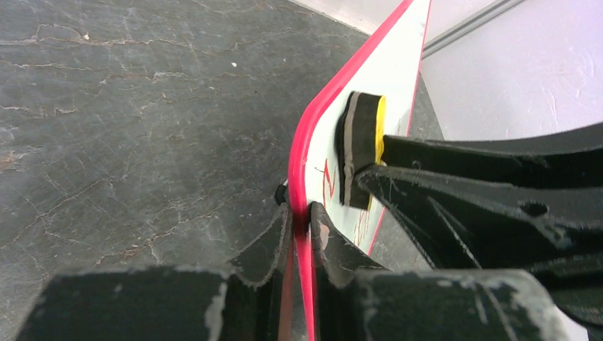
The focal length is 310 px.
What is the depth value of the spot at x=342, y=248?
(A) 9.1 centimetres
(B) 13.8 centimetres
A
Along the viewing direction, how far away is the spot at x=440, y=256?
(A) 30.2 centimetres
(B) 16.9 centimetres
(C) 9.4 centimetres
B
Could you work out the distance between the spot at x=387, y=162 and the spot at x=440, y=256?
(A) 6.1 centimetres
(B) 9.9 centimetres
A
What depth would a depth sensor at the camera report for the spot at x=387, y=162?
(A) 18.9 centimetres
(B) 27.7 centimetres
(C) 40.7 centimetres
A
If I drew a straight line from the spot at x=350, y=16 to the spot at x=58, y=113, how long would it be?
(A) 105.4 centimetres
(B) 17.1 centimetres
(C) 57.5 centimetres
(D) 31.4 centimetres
C
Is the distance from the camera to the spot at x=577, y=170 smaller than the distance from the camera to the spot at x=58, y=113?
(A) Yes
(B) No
A
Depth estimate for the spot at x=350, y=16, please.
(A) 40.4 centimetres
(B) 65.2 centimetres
B
